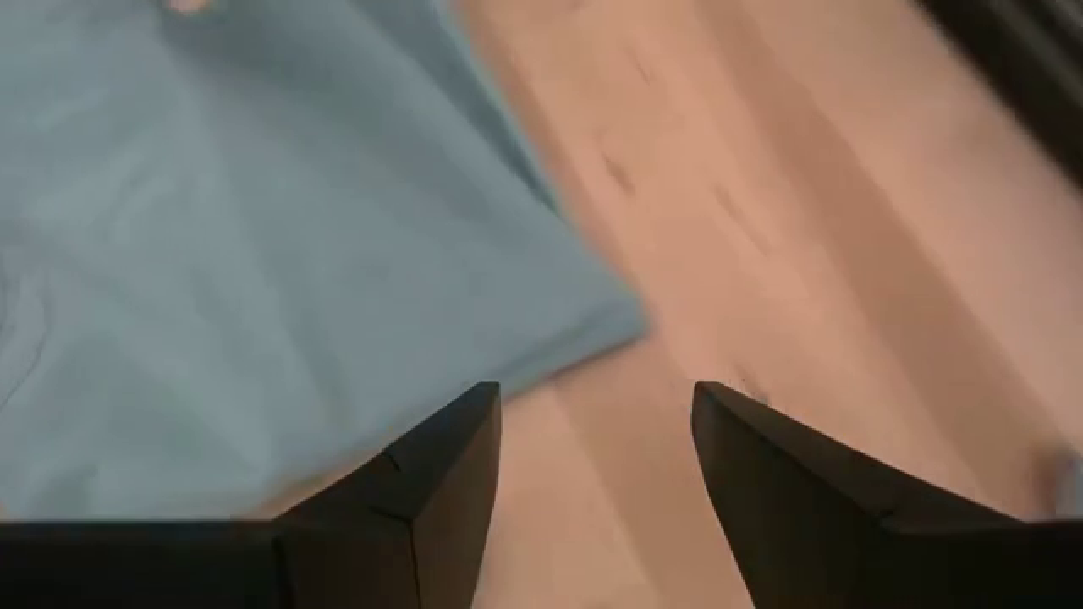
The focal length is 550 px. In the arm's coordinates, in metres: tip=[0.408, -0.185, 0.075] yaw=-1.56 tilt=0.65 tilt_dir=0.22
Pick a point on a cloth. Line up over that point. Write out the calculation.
Cloth: at (295, 259)
Going straight down, the gripper lands at: (611, 424)
Offset right in the picture ≈ -0.120 m
Offset up in the picture ≈ 0.063 m
Picture right, in the arm's axes = (cos(yaw), sin(yaw)) = (cos(-1.56), sin(-1.56)) = (0.011, -1.000)
Picture up, in the arm's axes = (-sin(yaw), cos(yaw)) = (1.000, 0.011)
Move = offset right · picture right + offset up · picture up = -0.120 · (0.011, -1.000) + 0.063 · (1.000, 0.011) = (0.062, 0.121) m
Goal = tip + move = (0.408, -0.185) + (0.062, 0.121) = (0.470, -0.064) m
Length of the move = √(0.062² + 0.121²) = 0.136 m
Lined up before the move (within 0.02 m)? 0.136 ≥ 0.02, so no
